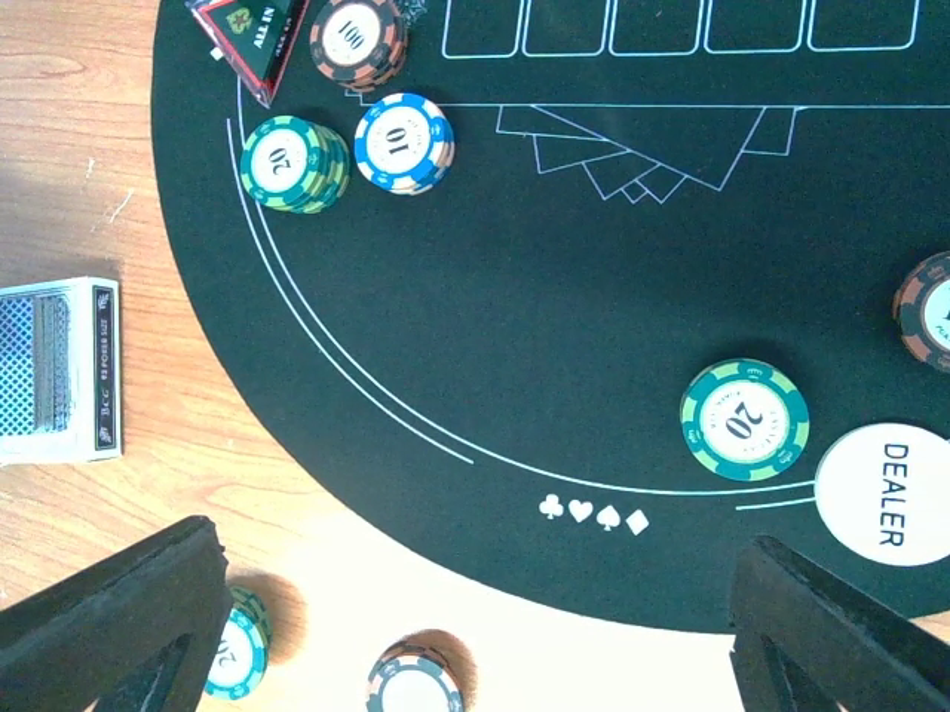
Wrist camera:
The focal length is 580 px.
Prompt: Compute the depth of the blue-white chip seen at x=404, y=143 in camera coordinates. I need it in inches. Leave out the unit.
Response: 9.4

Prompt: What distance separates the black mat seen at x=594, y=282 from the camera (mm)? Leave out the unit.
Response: 228

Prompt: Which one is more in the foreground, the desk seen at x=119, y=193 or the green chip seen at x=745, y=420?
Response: green chip

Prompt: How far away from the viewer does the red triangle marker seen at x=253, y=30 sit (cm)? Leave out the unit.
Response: 27.0

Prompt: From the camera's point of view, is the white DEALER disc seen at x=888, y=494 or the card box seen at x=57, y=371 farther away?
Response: card box

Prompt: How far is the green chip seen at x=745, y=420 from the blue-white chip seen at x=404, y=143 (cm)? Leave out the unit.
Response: 16.8

